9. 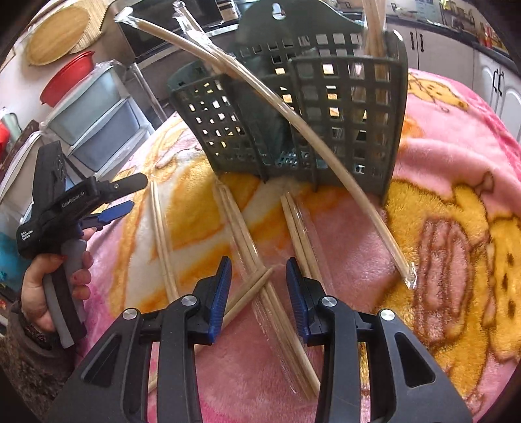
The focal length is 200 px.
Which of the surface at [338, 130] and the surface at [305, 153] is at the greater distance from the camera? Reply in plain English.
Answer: The surface at [305, 153].
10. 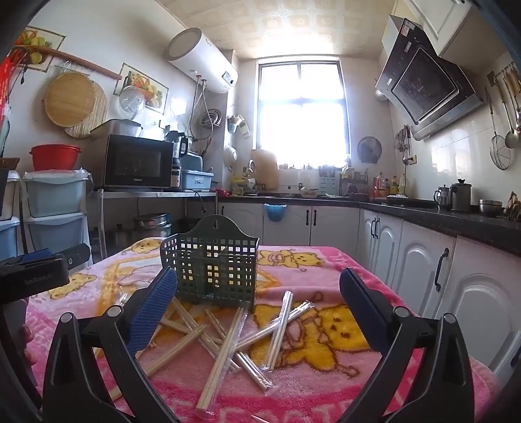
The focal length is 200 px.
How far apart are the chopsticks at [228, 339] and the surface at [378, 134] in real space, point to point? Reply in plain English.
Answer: Somewhere around 238.4 centimeters.
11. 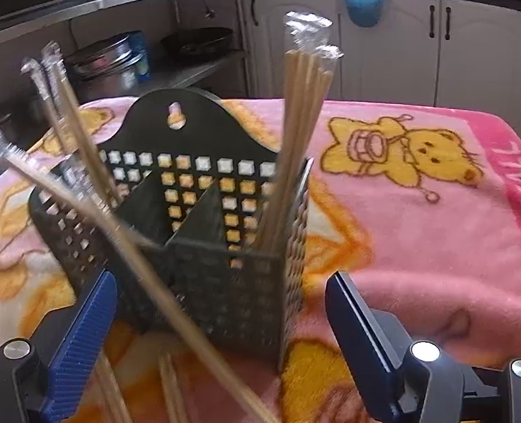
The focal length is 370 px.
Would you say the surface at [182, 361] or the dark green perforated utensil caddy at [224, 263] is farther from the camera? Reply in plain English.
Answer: The surface at [182, 361].
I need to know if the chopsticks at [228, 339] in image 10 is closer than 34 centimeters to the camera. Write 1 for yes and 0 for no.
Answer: 1
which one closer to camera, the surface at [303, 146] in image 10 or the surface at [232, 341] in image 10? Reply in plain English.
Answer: Pretty sure it's the surface at [232, 341] in image 10.
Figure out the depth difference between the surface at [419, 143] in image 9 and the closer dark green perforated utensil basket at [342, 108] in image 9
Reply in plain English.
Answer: The gap is 4.6 centimeters.
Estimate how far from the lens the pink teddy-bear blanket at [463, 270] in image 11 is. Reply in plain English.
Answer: About 28.4 centimeters.
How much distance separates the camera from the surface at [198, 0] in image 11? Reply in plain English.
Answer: Somewhere near 150.1 centimeters.
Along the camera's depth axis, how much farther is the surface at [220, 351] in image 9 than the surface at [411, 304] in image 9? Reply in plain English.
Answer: By about 2.1 centimeters.
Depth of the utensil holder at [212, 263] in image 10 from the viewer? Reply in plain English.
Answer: It's 32.3 centimeters away.
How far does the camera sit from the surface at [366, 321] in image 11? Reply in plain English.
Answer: About 9.5 centimeters.
